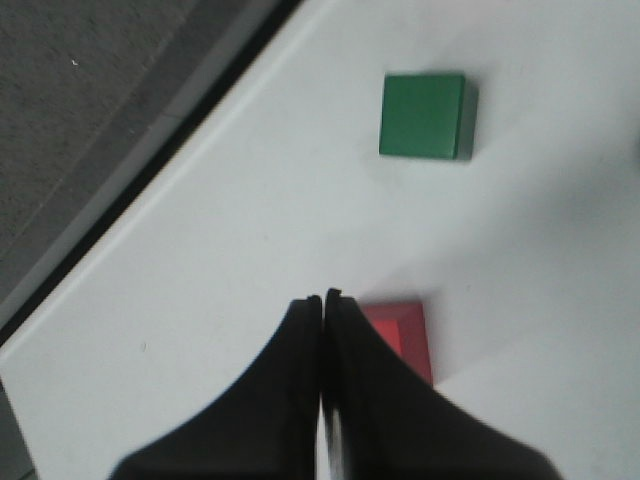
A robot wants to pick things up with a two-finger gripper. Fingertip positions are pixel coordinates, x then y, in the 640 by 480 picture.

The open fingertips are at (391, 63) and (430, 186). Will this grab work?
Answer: Yes

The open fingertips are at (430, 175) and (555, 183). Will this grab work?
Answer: No

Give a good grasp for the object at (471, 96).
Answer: [[379, 120], [491, 124]]

